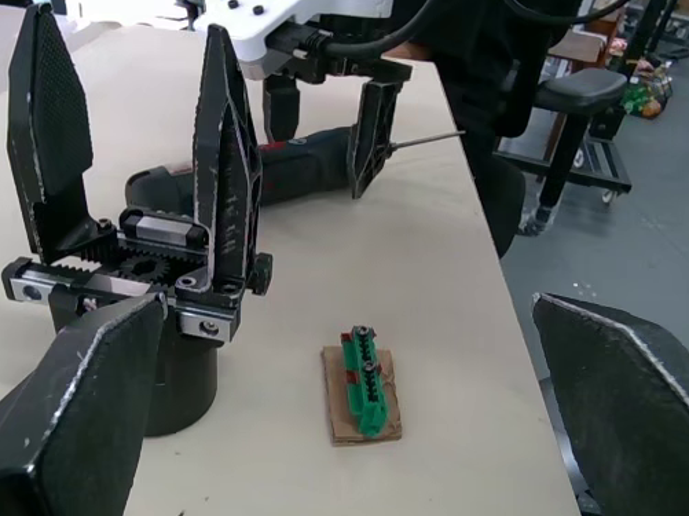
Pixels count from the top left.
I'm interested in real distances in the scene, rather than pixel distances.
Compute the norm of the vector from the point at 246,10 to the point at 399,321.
17.6 cm.
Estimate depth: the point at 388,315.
26.9 cm.
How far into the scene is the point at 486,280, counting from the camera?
30.7 cm.
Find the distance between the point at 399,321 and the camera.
26.8 cm.
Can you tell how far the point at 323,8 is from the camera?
27.7 cm.
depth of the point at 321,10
27.7 cm.
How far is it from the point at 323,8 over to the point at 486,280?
16.6 cm.
